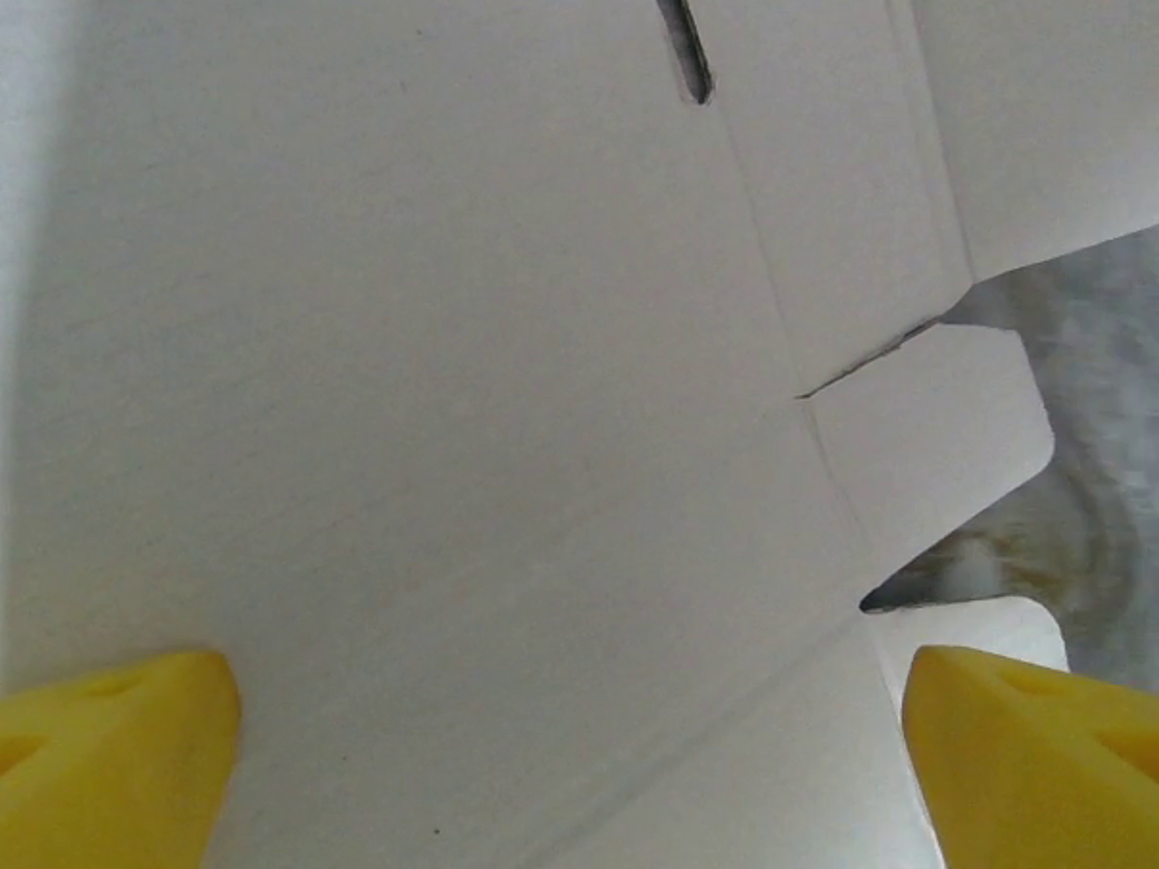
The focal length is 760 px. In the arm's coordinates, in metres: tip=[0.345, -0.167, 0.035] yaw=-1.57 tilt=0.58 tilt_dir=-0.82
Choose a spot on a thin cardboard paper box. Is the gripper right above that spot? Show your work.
Thin cardboard paper box: pixel (465, 388)
Spot straight below the gripper: (511, 644)
Error right in the image ~ -0.006 m
Error up in the image ~ 0.037 m
Image right, in the arm's axes = (cos(yaw), sin(yaw)) = (cos(-1.57), sin(-1.57)) = (0.001, -1.000)
Image up, in the arm's axes = (-sin(yaw), cos(yaw)) = (1.000, 0.001)
Move = error right * image right + error up * image up = -0.006 * (0.001, -1.000) + 0.037 * (1.000, 0.001) = (0.037, 0.006) m
Goal = tip + move = (0.345, -0.167) + (0.037, 0.006) = (0.382, -0.161) m
Distance to move = sqrt(0.037**2 + 0.006**2) = 0.037 m
Lined up (within 0.02 m)? 0.037 >= 0.02, so no
